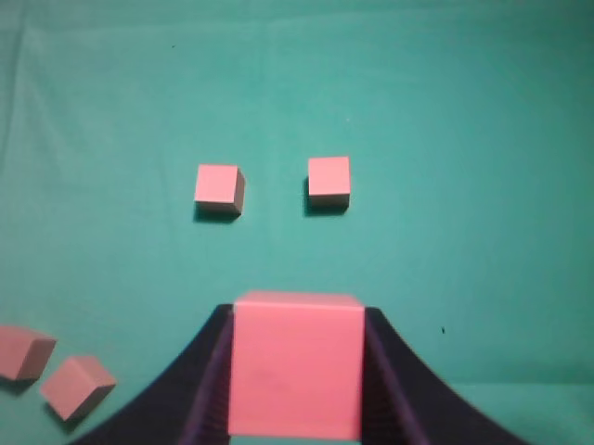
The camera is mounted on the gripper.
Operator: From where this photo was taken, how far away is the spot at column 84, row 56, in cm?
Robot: 43 centimeters
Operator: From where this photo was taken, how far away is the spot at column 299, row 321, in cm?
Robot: 11 centimeters
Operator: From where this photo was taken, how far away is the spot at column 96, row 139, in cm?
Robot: 40 centimeters
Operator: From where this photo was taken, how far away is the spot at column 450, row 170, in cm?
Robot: 37 centimeters
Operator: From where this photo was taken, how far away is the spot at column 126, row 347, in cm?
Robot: 34 centimeters
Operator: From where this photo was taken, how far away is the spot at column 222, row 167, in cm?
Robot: 35 centimeters
